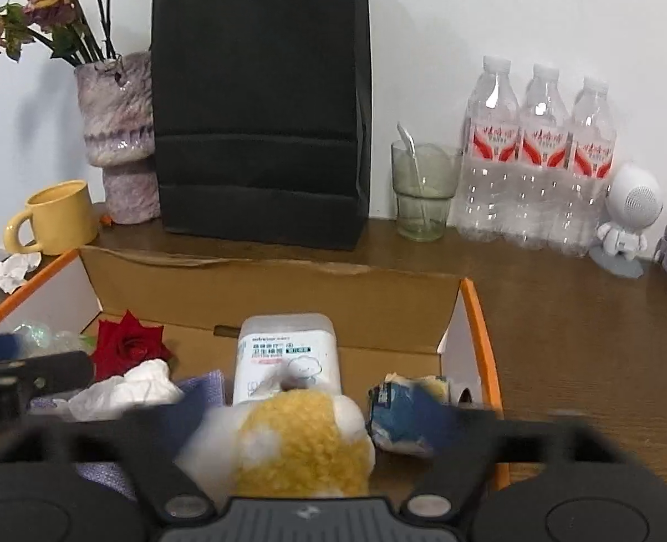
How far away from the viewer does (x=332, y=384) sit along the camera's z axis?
0.750ft

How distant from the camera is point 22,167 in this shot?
683 mm

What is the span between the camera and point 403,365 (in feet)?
0.986

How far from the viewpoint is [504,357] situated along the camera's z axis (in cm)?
31.2

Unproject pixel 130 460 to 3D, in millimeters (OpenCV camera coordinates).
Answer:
(-37, 35, 63)

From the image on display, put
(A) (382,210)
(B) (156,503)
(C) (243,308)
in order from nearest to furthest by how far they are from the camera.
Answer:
(B) (156,503)
(C) (243,308)
(A) (382,210)

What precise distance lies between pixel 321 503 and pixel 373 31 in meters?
0.515

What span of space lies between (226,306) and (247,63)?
0.263 metres

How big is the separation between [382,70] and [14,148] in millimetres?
767

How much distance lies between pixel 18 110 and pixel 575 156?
96.7 centimetres

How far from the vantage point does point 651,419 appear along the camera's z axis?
238mm

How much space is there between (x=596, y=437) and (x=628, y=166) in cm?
49.8

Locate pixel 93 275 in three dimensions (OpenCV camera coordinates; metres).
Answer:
(-0.216, 0.002, 0.329)

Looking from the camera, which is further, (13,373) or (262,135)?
(262,135)

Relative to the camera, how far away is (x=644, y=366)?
29.0 cm

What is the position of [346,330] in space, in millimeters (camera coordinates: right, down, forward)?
(10, 44, 308)

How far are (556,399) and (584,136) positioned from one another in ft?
1.013

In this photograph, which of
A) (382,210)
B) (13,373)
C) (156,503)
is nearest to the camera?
(156,503)

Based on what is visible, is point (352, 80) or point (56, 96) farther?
point (56, 96)

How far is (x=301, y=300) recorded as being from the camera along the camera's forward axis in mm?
302

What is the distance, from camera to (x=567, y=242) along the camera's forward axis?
1.535 ft

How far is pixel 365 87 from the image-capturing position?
431mm

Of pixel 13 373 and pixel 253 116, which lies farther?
pixel 253 116
